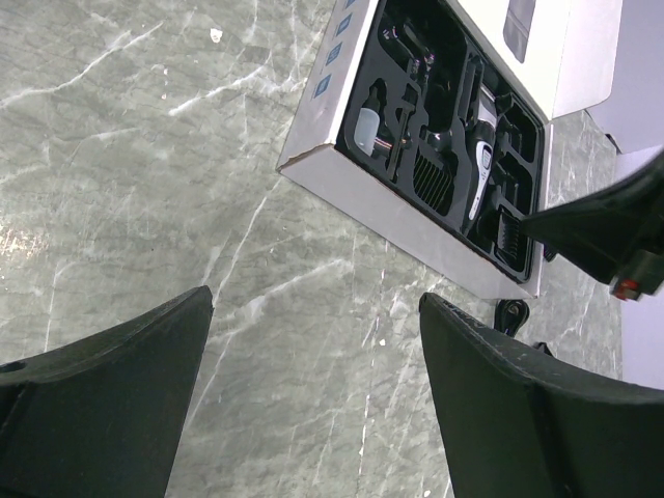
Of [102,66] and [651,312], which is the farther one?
[651,312]

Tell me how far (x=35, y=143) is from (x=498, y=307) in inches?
16.88

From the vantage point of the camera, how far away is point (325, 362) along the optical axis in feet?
0.974

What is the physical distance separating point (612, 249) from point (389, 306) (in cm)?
17.1

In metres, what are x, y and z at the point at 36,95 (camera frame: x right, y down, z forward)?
(-0.148, -0.078, 0.202)

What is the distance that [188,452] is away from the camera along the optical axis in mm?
230

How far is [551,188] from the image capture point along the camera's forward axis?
0.574 metres

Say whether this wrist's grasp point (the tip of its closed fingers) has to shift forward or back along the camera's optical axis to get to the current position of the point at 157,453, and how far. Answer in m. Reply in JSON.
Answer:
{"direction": "back", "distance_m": 0.044}

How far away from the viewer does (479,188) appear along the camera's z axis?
1.182 feet

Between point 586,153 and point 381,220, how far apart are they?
0.554 metres

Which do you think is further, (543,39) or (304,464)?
(543,39)

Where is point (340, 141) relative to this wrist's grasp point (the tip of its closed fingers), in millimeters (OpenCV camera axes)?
(12, -85, 100)

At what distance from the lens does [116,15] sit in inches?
9.04

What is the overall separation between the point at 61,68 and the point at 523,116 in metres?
0.412

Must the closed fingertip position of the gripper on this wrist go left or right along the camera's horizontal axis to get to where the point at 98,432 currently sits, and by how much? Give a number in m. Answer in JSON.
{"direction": "left", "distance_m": 0.040}

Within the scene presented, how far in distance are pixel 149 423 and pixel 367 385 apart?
24.0 cm

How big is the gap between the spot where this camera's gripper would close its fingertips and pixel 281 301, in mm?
134

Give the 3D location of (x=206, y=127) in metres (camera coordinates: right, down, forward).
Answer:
(-0.078, -0.079, 0.257)

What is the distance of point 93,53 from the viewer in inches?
8.67

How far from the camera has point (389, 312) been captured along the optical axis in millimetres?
343

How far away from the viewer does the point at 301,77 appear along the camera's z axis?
0.309 meters

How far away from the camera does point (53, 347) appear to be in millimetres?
196

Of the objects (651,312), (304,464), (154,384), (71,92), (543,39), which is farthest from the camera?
(651,312)

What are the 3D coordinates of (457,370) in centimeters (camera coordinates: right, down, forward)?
(3.3, 3.1, 10.7)

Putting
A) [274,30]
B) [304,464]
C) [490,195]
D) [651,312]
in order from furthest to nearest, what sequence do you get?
[651,312], [490,195], [274,30], [304,464]

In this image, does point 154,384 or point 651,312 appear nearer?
point 154,384

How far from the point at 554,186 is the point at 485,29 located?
299 millimetres
